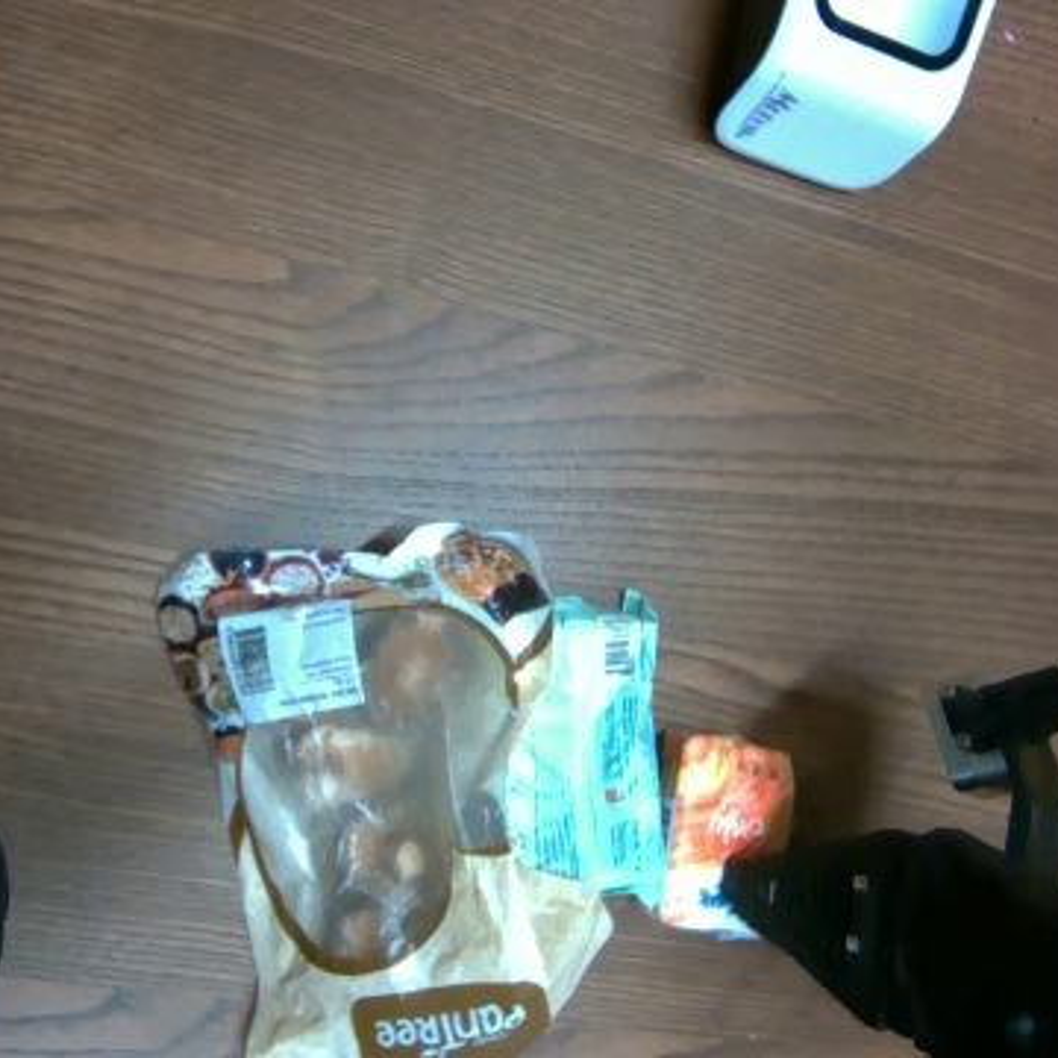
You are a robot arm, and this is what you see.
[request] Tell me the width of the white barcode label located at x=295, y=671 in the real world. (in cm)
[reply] 4.6 cm
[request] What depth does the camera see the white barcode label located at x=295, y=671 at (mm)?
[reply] 340 mm
